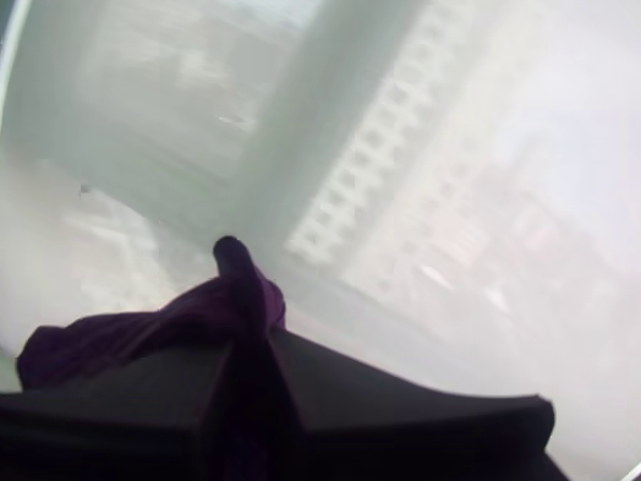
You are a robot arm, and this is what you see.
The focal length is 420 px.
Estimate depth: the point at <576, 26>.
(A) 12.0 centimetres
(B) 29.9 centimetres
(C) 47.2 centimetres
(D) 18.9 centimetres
(C)
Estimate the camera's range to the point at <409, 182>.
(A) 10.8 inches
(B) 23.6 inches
(B)
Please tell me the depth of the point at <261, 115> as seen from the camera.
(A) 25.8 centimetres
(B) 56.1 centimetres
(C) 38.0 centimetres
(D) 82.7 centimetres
(B)
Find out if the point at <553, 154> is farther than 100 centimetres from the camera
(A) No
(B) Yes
(A)
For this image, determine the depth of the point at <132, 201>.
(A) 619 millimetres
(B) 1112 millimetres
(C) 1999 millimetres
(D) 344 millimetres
(A)
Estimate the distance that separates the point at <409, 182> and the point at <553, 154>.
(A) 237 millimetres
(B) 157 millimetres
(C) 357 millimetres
(A)
